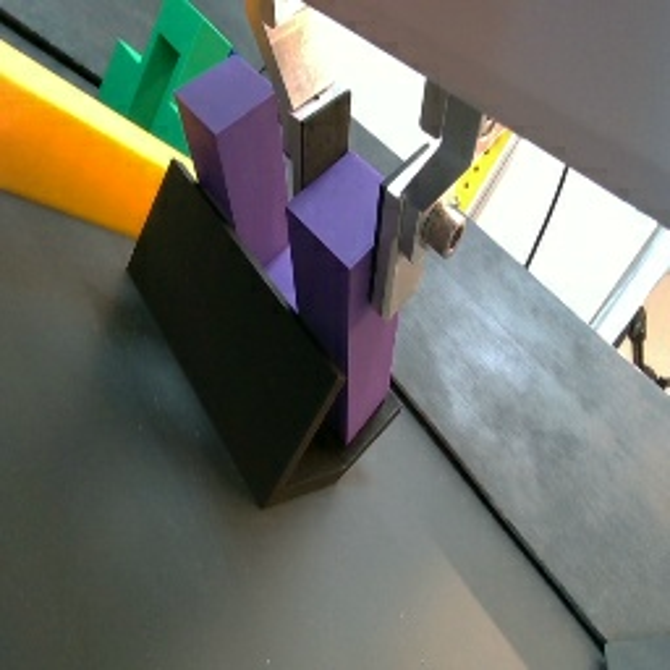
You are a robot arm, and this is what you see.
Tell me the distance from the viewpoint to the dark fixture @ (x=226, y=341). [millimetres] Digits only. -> 166
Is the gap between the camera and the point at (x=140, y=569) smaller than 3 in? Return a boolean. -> false
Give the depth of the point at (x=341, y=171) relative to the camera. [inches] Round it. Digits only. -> 5
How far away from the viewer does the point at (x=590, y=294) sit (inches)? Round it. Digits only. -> 19
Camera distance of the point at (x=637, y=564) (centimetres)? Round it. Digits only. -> 31
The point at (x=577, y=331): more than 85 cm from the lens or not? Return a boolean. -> false
